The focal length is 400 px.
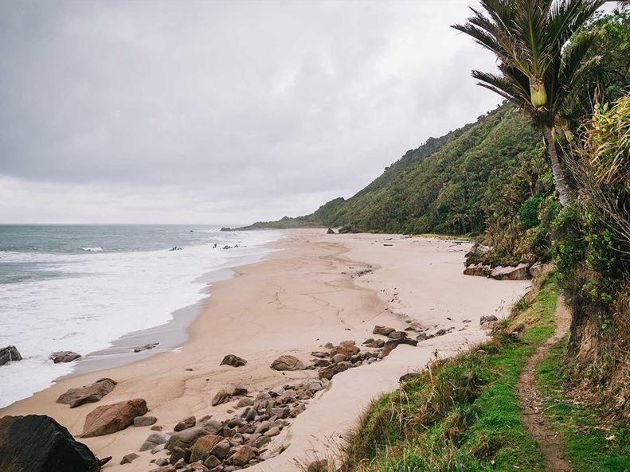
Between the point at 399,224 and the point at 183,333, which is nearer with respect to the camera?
the point at 183,333

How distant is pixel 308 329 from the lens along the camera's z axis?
525 inches

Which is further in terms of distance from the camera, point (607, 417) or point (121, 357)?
point (121, 357)

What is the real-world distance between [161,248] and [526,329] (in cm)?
5961

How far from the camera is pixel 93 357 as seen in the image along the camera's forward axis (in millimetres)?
11935

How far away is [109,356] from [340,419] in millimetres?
8517

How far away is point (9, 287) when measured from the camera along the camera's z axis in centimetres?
2380

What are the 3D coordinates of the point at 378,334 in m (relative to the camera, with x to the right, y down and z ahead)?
(1.93, 2.97, 12.02)

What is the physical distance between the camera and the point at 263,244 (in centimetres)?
6259

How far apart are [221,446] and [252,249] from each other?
154ft

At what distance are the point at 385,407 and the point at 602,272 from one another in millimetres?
3360

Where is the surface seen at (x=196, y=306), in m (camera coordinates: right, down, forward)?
(-5.15, 3.11, 17.96)

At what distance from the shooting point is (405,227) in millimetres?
69956

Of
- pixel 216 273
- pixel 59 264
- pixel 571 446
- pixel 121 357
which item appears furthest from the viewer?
pixel 59 264

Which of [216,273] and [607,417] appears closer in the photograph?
[607,417]

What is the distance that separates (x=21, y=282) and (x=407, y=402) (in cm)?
2780

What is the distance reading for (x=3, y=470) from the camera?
581cm

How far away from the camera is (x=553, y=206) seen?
28.7 ft

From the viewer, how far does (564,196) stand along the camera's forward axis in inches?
268

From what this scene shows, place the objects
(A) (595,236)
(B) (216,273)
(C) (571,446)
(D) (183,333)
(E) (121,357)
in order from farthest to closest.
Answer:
(B) (216,273), (D) (183,333), (E) (121,357), (A) (595,236), (C) (571,446)

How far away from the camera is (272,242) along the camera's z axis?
68015 mm

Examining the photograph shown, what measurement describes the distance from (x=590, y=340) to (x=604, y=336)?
1.48 feet

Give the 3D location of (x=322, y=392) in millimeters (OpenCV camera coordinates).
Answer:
(153, 3004, 7759)
